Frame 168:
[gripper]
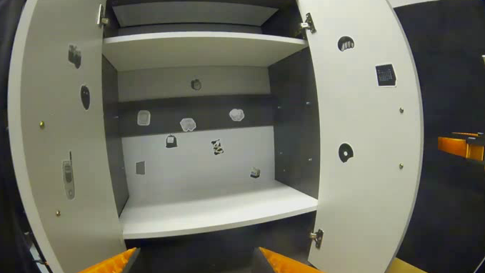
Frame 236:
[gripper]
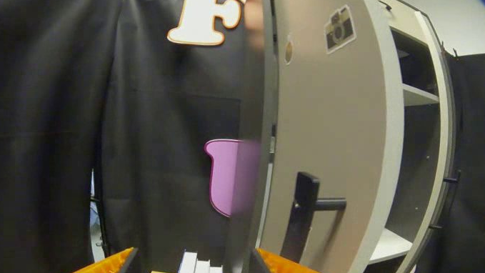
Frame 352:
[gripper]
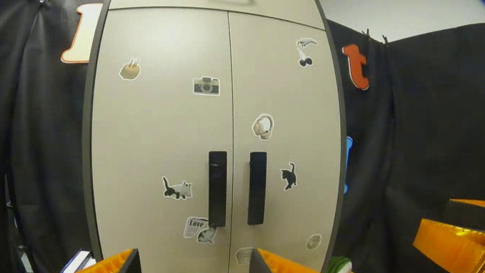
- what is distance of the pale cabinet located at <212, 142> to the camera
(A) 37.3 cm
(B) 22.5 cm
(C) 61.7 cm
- A
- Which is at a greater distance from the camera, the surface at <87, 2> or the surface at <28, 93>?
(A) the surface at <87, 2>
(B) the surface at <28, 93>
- A
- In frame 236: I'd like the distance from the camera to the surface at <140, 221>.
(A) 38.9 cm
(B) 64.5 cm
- B
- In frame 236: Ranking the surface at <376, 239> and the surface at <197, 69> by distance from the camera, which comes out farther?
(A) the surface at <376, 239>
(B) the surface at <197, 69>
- B
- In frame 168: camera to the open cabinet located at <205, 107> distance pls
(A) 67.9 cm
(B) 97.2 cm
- A
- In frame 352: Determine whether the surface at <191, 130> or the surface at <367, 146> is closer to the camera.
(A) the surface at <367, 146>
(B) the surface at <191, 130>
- B
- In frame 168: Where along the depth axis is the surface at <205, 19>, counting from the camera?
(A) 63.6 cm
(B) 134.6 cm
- A
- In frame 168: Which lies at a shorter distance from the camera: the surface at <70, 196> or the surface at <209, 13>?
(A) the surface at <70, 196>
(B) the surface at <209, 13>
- A
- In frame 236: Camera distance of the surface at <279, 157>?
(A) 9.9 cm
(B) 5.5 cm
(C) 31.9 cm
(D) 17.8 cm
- C
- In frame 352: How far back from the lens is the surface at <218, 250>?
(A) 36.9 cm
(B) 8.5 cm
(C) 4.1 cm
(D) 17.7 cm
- A
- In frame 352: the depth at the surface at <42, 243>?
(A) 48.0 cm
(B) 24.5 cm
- A
